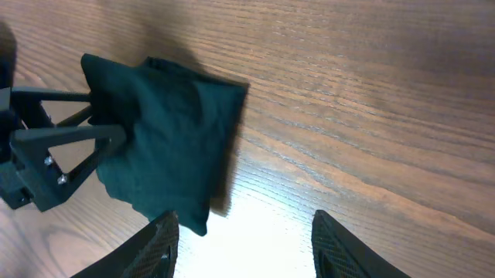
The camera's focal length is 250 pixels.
Q: My fingers vs the cloth at (175, 107): how far apart, left to right in centimetres? Use signs: + is right.
A: -7.0
Q: how far forward must the claw go to be level with the cloth at (175, 107)
Report lengths in centimetres.
A: 16.9
